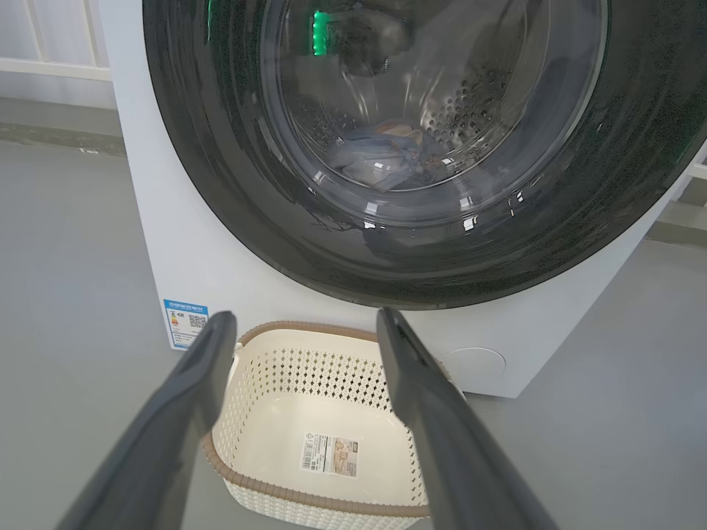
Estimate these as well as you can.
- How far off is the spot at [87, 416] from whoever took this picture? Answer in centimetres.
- About 46.0 centimetres
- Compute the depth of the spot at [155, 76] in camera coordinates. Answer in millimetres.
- About 292 millimetres
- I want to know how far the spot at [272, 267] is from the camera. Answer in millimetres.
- About 445 millimetres
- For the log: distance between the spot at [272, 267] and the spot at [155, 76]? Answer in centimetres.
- About 24.1 centimetres
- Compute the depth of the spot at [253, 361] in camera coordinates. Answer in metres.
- About 0.484 metres
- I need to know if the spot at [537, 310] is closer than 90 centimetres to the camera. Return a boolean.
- True
